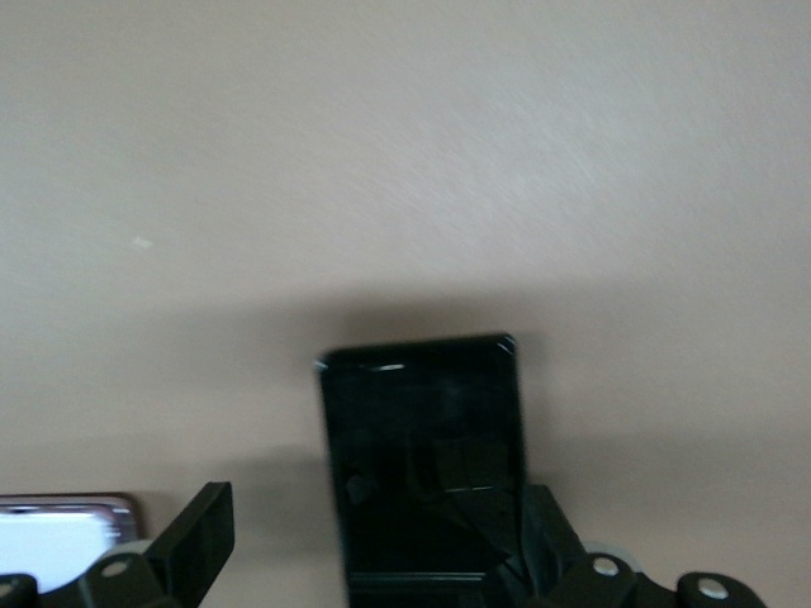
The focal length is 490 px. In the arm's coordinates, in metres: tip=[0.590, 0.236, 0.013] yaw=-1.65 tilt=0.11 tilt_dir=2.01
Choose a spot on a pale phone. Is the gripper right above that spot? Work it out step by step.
Pale phone: pixel (63, 533)
Where the gripper would land: (383, 480)
Gap right in the picture ≈ -0.123 m
Gap up in the picture ≈ -0.023 m
Picture right, in the arm's axes = (cos(yaw), sin(yaw)) = (cos(-1.65), sin(-1.65)) = (-0.079, -0.997)
Picture up, in the arm's axes = (-sin(yaw), cos(yaw)) = (0.997, -0.079)
Move = gap right * picture right + gap up * picture up = -0.123 * (-0.079, -0.997) + (-0.023) * (0.997, -0.079) = (-0.013, 0.124) m
New position = tip + move = (0.590, 0.236) + (-0.013, 0.124) = (0.577, 0.360) m
Distance to move = sqrt((-0.013)^2 + 0.124^2) = 0.125 m
Lined up (within 0.02 m)? 0.125 >= 0.02, so no
